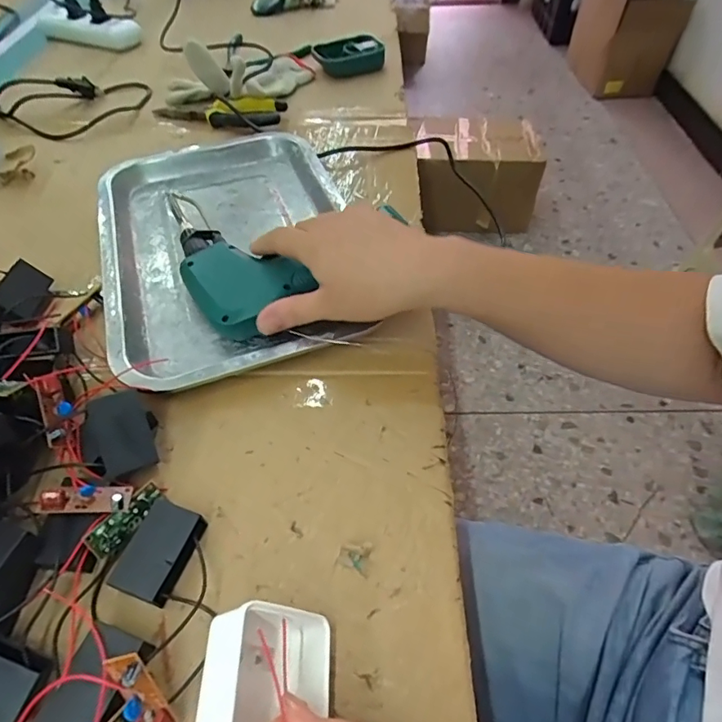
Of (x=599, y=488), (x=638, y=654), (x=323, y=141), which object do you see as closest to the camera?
(x=638, y=654)

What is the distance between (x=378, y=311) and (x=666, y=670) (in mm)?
301

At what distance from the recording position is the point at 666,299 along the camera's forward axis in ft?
1.008

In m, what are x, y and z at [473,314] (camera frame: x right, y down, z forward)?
(0.073, -0.030, 0.316)

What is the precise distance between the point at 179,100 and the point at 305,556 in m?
0.584

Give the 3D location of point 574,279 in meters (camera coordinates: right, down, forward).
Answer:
(0.137, -0.052, 0.313)

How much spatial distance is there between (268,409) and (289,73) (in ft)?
1.707

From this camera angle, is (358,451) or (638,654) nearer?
(358,451)

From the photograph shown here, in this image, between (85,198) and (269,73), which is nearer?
(85,198)

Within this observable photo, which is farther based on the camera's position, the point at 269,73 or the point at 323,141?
the point at 269,73

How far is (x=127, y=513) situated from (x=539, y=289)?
273 mm

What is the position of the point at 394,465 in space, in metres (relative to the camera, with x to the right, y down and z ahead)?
(0.021, 0.065, 0.302)

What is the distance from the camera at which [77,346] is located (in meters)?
0.366

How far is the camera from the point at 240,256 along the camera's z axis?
385mm

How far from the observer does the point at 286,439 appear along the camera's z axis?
315 mm

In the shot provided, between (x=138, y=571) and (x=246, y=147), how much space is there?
43.2cm

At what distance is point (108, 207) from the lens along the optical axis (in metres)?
0.447

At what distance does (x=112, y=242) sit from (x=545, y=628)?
469mm

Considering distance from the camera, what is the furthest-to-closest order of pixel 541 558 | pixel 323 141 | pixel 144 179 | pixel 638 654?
1. pixel 323 141
2. pixel 144 179
3. pixel 541 558
4. pixel 638 654

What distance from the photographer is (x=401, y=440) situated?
311 millimetres

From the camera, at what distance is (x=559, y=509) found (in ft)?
3.603

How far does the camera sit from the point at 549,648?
0.371 m

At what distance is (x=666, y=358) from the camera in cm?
31.4
